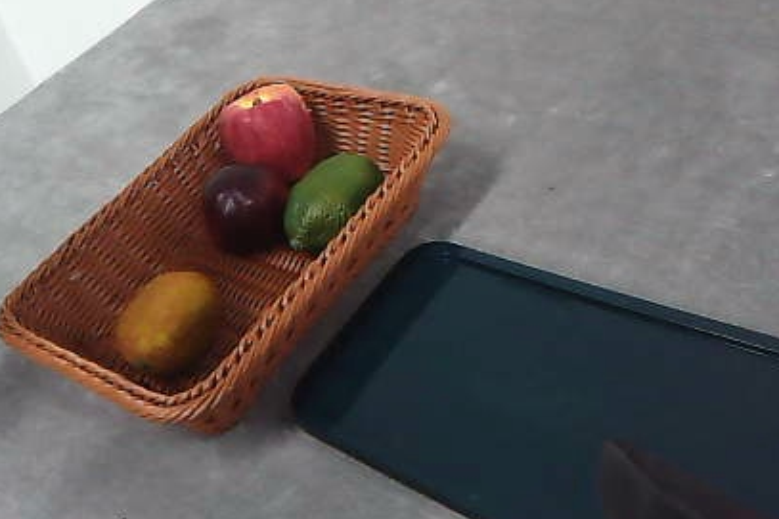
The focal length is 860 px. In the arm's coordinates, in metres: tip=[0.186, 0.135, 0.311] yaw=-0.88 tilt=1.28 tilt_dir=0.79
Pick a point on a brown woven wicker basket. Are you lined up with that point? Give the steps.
Brown woven wicker basket: pixel (230, 382)
Spot straight below the gripper: below the image
Error right in the image: about -0.098 m
Error up in the image: about 0.244 m
Image right, in the arm's axes = (cos(yaw), sin(yaw)) = (cos(-0.88), sin(-0.88)) = (0.637, -0.771)
Image up, in the arm's axes = (-sin(yaw), cos(yaw)) = (0.771, 0.637)
Move = error right * image right + error up * image up = -0.098 * (0.637, -0.771) + 0.244 * (0.771, 0.637) = (0.126, 0.231) m
Target = tip + move = (0.186, 0.135) + (0.126, 0.231) = (0.312, 0.366) m
Length of the move = sqrt(0.126^2 + 0.231^2) = 0.263 m
Lined up (within 0.02 m)? 0.263 >= 0.02, so no
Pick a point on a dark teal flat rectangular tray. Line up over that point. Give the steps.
Dark teal flat rectangular tray: pixel (573, 401)
Spot straight below the gripper: below the image
Error right in the image: about 0.074 m
Error up in the image: about 0.234 m
Image right, in the arm's axes = (cos(yaw), sin(yaw)) = (cos(-0.88), sin(-0.88)) = (0.637, -0.771)
Image up, in the arm's axes = (-sin(yaw), cos(yaw)) = (0.771, 0.637)
Move = error right * image right + error up * image up = 0.074 * (0.637, -0.771) + 0.234 * (0.771, 0.637) = (0.228, 0.092) m
Target = tip + move = (0.186, 0.135) + (0.228, 0.092) = (0.414, 0.227) m
Length of the move = sqrt(0.228^2 + 0.092^2) = 0.246 m
Already lined up (within 0.02 m)? 0.246 >= 0.02, so no
